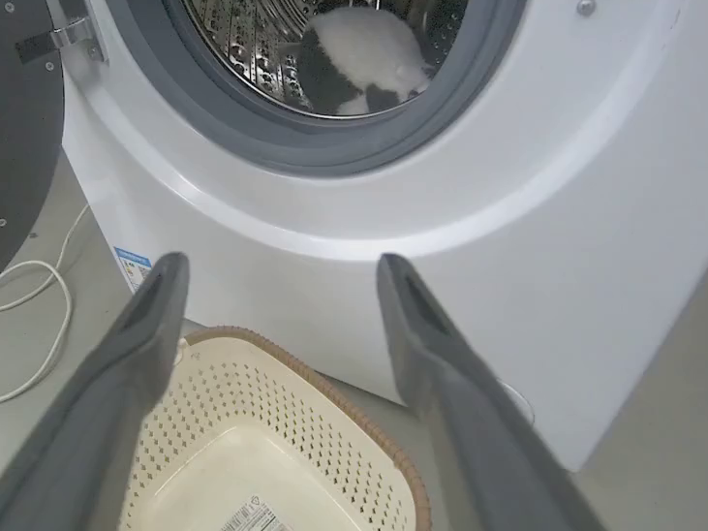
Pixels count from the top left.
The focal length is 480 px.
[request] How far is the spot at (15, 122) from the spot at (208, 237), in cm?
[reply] Best guess: 22.0 centimeters.
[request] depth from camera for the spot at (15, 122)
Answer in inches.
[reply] Roughly 14.5 inches from the viewpoint.
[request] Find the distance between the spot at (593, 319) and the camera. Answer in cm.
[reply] The camera is 38.3 centimeters from the spot at (593, 319).
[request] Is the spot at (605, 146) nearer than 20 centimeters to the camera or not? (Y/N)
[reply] N
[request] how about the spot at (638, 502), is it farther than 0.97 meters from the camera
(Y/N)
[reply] N
